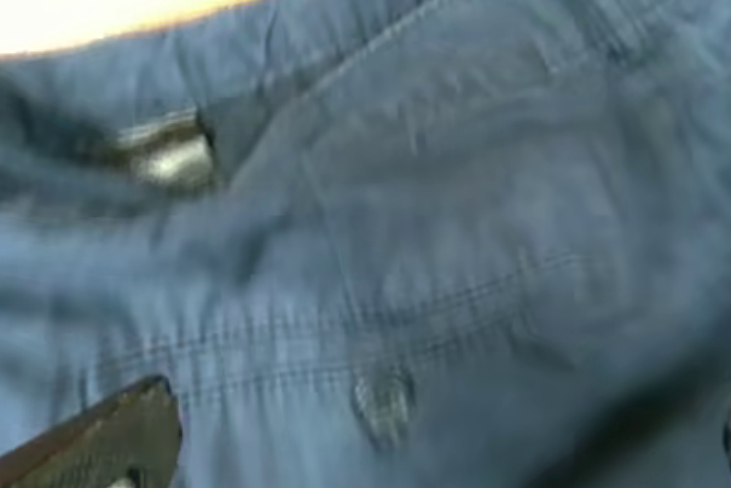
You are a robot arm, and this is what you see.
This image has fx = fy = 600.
fingertip-to-navy garment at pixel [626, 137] lateral offset (cm; use signs: + is right) ... +6.0
the navy garment ahead of fingertips along the gripper's axis (cm) ... 12.6
